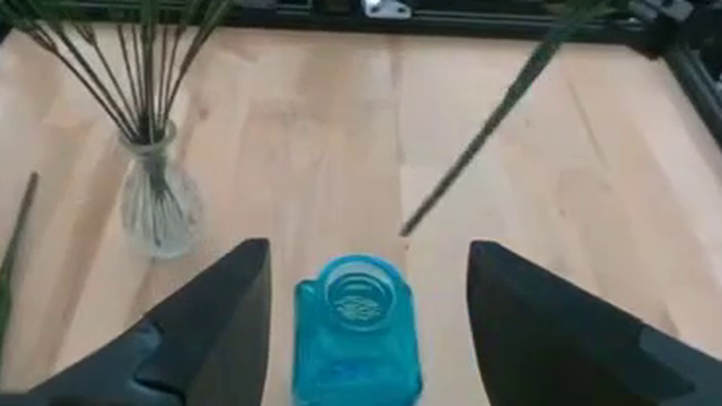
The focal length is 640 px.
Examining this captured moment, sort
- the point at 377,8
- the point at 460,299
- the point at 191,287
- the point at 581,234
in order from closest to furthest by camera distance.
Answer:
1. the point at 191,287
2. the point at 460,299
3. the point at 581,234
4. the point at 377,8

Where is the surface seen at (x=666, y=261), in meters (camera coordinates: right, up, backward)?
(0.235, -0.044, -0.511)

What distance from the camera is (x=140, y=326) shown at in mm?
71

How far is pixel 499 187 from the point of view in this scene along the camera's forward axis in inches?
21.75

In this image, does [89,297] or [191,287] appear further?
[89,297]

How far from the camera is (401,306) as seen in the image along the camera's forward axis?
32.1 cm

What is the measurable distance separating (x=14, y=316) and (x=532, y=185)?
420 mm

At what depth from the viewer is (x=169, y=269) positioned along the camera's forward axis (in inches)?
18.41

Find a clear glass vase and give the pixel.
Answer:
[161,197]

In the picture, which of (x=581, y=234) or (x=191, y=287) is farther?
(x=581, y=234)

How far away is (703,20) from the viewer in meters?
0.694

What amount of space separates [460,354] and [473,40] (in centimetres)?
39.0

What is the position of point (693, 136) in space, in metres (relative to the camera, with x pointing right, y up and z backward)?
(0.313, 0.064, -0.616)

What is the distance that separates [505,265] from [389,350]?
0.237 m

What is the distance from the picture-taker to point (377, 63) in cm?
66.3

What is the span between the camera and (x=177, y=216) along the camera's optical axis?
45.0cm

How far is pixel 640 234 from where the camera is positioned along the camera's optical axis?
0.528 m

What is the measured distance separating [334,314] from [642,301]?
0.913 ft

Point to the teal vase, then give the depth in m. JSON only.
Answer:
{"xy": [354, 344], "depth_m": 0.319}
